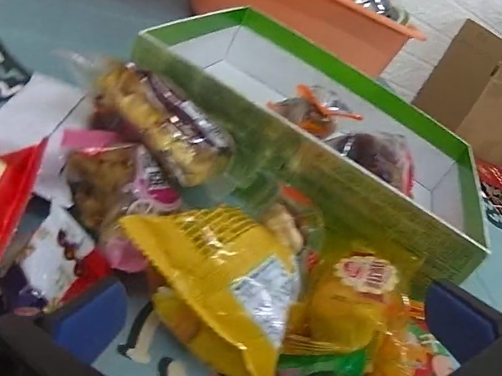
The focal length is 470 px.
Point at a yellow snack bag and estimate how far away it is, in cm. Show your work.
Location: (224, 266)
Opposite edges: (145, 215), (282, 337)
Apparent span = √((282 − 145)² + (337 − 215)²) = 183 px
Physical span ≈ 7.6 cm
Distance from the camera = focal length × physical span ÷ apparent span = 470 × 7.6 ÷ 183 = 19.5 cm
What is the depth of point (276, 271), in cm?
19.8
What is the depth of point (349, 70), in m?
0.463
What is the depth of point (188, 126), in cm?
21.9
